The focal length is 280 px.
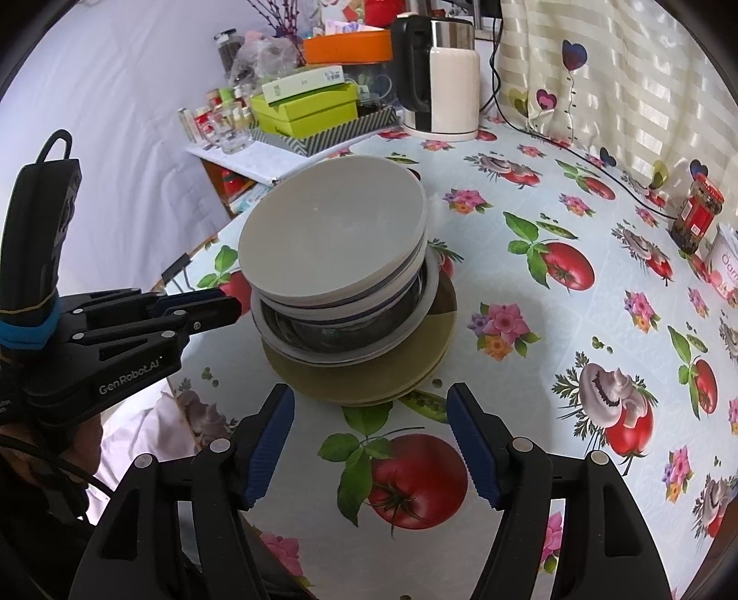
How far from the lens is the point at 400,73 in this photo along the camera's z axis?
11.58 inches

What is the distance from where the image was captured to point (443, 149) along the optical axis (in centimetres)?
39.4

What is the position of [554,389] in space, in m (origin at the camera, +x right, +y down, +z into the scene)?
(0.142, 0.058, 0.178)

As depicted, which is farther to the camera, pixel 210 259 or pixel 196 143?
pixel 196 143

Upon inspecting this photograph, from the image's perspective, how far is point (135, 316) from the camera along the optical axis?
137mm

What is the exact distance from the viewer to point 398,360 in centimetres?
18.2

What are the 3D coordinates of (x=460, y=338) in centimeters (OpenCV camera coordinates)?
(7.3, 1.9, 21.5)

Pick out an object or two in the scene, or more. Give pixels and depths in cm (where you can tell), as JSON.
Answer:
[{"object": "wide olive plate", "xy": [405, 364], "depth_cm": 18.0}, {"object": "red-lidded jar", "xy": [697, 214]}, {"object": "white tub", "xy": [730, 267]}, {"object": "pale printed cloth", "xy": [577, 323], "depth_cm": 20.4}]

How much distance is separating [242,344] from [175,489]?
19.2cm

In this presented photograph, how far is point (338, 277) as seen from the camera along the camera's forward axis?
0.131m

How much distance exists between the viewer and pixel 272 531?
149 mm

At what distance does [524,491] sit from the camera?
5.3cm

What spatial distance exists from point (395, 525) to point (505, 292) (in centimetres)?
20.6

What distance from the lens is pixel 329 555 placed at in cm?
13.7

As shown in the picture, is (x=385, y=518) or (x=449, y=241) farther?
(x=449, y=241)

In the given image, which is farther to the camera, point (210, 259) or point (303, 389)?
point (210, 259)

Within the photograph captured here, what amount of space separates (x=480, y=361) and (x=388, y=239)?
0.402 feet

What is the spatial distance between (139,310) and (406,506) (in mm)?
214
